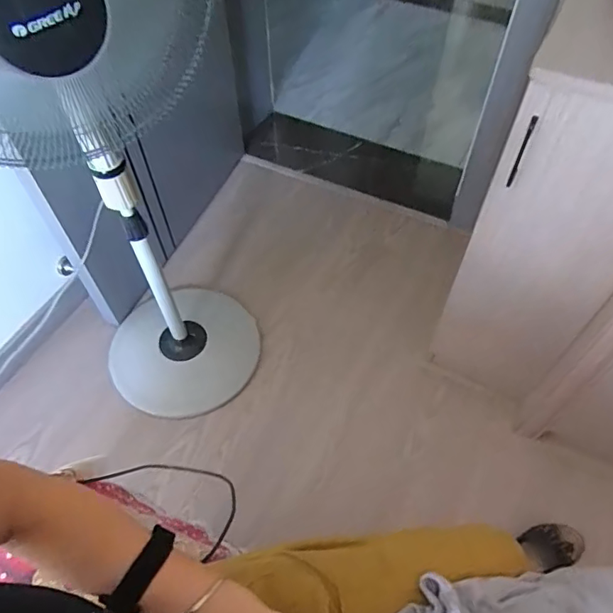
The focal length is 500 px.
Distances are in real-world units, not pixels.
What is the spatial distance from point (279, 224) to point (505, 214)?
85.3 cm

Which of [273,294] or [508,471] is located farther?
[273,294]

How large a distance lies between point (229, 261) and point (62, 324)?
486mm

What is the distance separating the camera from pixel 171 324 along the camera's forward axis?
1.25m

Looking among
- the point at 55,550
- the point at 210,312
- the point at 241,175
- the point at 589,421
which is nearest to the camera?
the point at 55,550

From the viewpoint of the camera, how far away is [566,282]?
0.89 metres

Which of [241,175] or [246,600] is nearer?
[246,600]

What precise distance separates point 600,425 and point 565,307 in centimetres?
28.5

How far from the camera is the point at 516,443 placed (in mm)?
1124

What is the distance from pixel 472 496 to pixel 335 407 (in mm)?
365

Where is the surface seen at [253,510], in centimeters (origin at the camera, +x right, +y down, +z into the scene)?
(-11.5, 44.4, 106.2)

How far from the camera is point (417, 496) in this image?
1.10 metres

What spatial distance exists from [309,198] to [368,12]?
1.22m

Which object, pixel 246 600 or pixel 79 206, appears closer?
pixel 246 600

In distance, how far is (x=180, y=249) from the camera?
150.0 centimetres

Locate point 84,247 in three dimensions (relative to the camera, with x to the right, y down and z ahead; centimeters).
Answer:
(-43.7, -11.2, 100.2)

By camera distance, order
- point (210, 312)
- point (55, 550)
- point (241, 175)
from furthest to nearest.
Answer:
1. point (241, 175)
2. point (210, 312)
3. point (55, 550)

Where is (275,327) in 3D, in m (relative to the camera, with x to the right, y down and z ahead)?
(-0.084, 0.063, 1.388)

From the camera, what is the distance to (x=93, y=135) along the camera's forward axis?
0.77 metres

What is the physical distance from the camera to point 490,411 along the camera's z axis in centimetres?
118.9

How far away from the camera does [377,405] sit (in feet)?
3.98

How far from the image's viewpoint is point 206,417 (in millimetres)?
1212

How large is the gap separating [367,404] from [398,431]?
9.8 centimetres
